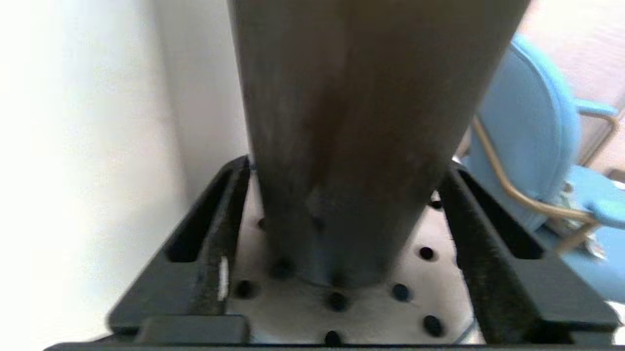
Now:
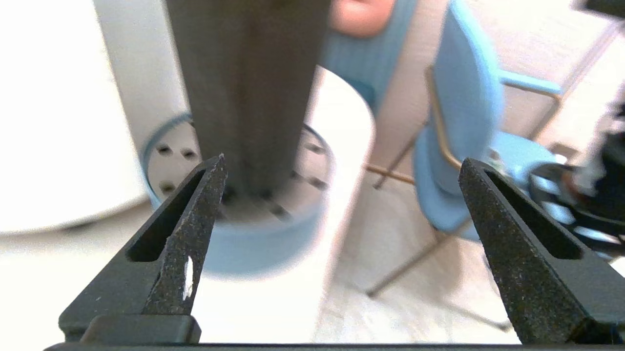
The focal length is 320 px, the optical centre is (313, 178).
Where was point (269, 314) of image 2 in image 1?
out of view
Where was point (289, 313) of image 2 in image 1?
out of view
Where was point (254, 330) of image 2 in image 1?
out of view
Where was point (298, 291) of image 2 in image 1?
out of view
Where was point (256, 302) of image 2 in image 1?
out of view
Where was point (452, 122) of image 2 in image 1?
[512, 151]
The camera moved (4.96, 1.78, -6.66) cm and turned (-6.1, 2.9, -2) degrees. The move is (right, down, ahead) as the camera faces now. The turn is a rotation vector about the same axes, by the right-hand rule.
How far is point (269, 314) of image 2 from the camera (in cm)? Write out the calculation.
Same point in image 1: out of view, so can't triangulate
Estimated depth: about 20.8 cm
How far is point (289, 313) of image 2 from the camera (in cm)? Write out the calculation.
Same point in image 1: out of view, so can't triangulate
Estimated depth: about 21.1 cm
